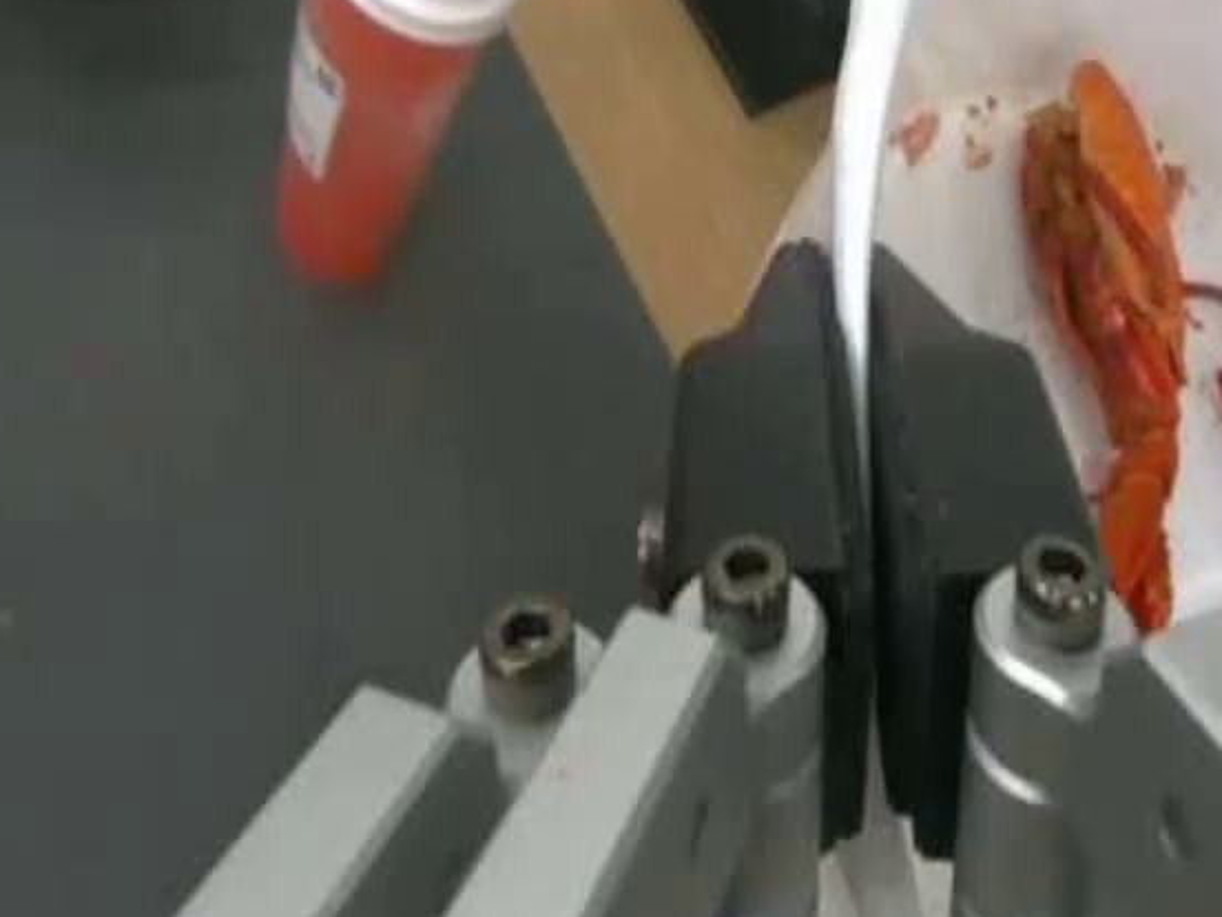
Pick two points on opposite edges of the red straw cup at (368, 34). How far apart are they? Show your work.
True span ≈ 7.9 cm
Endpoints: (298, 31), (488, 40)
Apparent span = √((488 − 298)² + (40 − 31)²) = 190 px
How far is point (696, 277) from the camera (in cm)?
67.4
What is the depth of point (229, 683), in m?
0.449
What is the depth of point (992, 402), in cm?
10.8
